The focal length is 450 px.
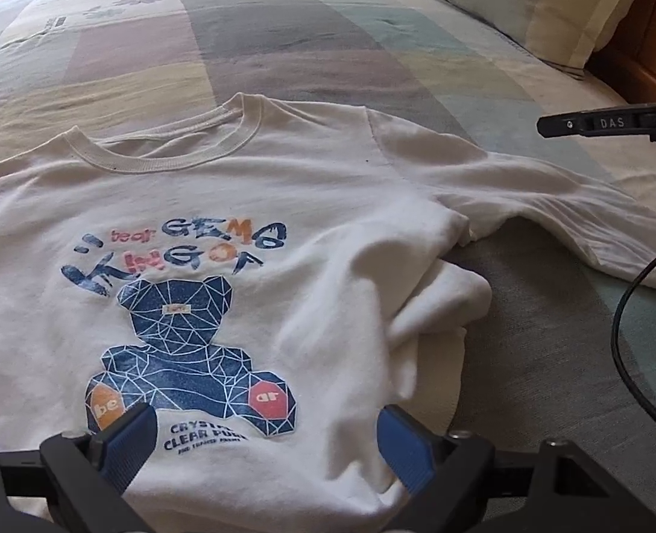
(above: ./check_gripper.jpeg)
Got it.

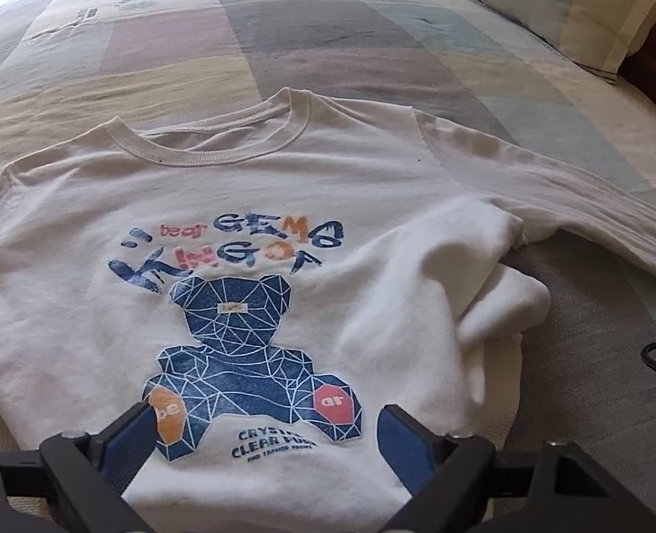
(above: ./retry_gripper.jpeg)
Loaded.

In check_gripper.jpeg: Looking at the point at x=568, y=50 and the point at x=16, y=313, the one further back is the point at x=568, y=50.
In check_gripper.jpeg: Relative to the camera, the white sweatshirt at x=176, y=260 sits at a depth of 27.3 centimetres.
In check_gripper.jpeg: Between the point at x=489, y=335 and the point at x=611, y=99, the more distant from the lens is the point at x=611, y=99.
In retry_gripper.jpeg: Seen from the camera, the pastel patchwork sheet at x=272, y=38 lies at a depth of 51.9 centimetres.
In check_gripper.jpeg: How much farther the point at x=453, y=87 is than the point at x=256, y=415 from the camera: 30.9 centimetres.
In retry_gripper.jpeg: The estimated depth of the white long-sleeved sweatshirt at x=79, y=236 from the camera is 27.1 centimetres.
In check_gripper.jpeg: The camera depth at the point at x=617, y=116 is 26.9 centimetres.
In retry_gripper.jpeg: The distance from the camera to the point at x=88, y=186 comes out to 30.2 centimetres.
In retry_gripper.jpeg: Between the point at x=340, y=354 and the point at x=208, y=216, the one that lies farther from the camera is the point at x=208, y=216.
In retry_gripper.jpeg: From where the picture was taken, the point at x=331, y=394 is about 20.9 centimetres away.
